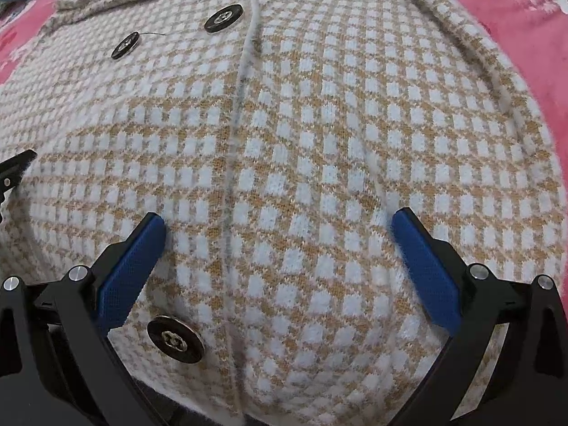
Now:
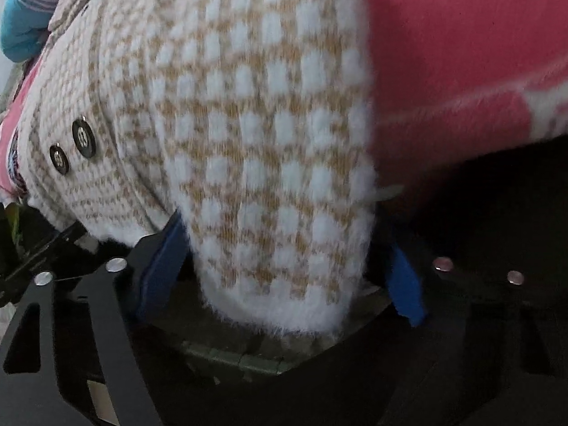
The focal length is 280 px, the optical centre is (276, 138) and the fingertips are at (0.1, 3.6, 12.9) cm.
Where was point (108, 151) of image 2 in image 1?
[225, 370]
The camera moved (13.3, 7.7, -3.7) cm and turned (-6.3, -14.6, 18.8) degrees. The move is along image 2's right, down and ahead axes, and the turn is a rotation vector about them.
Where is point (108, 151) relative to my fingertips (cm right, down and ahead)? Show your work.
In image 1: (225, 370)
Lens distortion: too large to triangulate
Estimated depth: about 15.0 cm
Right of the camera: about -10.3 cm
Down from the camera: about 0.8 cm
Offset = (right, down, depth) - fingertips = (-10.3, 0.8, 15.0) - (0.1, 3.6, 12.9) = (-10.4, -2.8, 2.1) cm
Would closing now pinch that exact spot? no
